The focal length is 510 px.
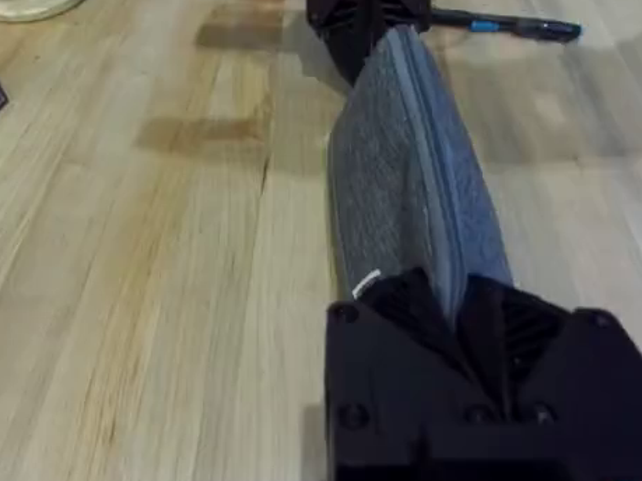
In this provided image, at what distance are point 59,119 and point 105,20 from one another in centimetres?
13.1

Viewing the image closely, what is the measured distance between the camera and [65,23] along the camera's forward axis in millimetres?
438

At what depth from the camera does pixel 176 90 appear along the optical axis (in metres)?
0.384

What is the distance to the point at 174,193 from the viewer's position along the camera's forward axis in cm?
32.2

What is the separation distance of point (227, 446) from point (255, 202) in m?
0.147

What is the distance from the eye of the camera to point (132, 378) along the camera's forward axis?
0.249 metres

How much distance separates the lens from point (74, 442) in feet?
0.757

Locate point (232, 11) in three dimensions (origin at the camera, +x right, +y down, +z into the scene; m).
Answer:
(-0.078, -0.202, 0.452)

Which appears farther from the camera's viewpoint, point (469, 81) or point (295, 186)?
point (469, 81)

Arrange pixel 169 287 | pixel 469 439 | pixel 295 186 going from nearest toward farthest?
pixel 469 439 < pixel 169 287 < pixel 295 186

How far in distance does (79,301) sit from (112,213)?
0.062m

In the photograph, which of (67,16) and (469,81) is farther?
(67,16)

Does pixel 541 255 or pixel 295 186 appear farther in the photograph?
pixel 295 186

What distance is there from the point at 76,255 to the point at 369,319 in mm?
221

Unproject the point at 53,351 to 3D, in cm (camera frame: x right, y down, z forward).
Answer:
(-13.5, 5.6, 25.7)

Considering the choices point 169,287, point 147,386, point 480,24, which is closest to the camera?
point 147,386

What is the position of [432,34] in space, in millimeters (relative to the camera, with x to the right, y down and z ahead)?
(95, -176, 436)

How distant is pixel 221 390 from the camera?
246 millimetres

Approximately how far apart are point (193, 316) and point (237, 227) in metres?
0.063

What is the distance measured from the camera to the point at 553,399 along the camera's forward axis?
0.105m

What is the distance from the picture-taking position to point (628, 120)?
0.373 meters

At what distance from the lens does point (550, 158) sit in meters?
0.348

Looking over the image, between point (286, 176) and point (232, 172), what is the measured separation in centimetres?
3.5
